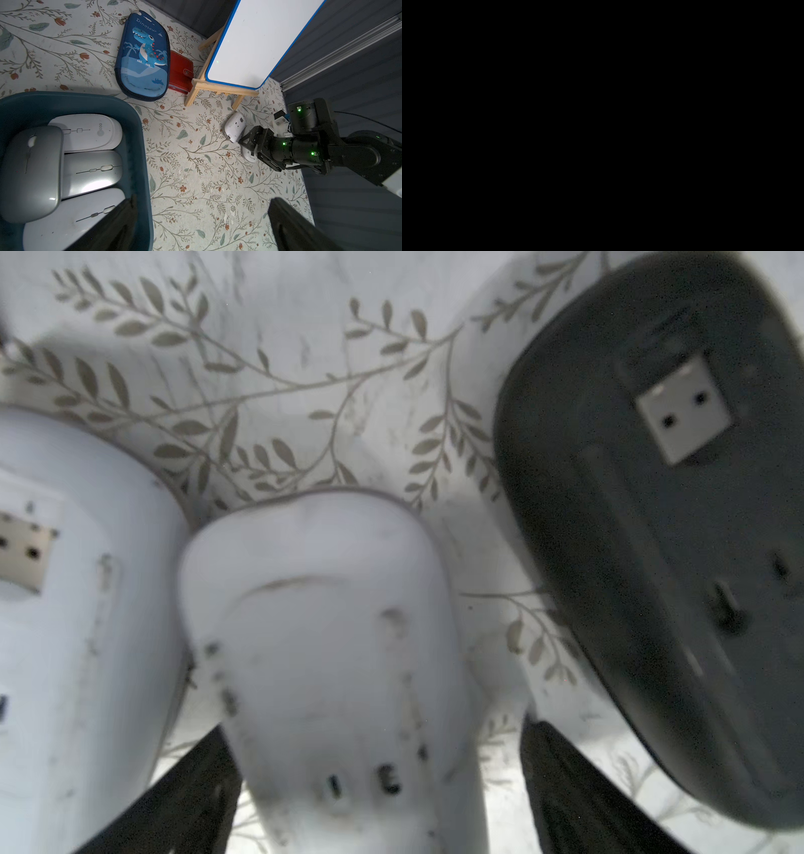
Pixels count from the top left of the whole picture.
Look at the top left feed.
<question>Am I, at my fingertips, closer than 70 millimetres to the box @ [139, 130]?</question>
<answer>Nope</answer>
